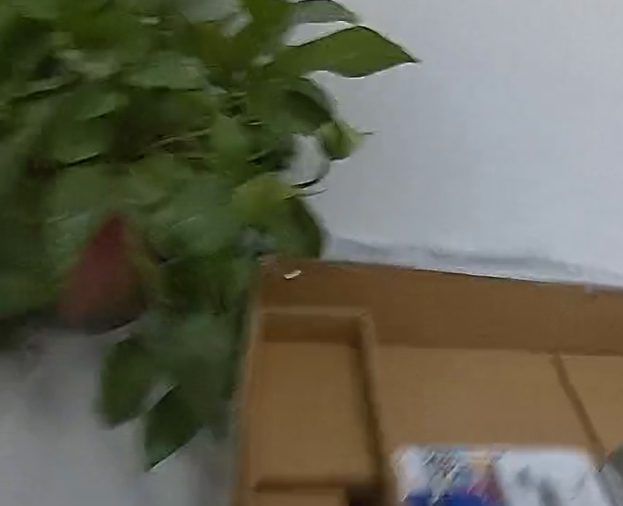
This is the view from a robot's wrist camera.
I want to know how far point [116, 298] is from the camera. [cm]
Around 42.7 cm.
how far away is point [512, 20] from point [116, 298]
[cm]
Just about 42.3 cm.
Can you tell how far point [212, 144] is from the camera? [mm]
Approximately 358 mm.
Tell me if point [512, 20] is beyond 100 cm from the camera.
No
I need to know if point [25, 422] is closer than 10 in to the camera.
No
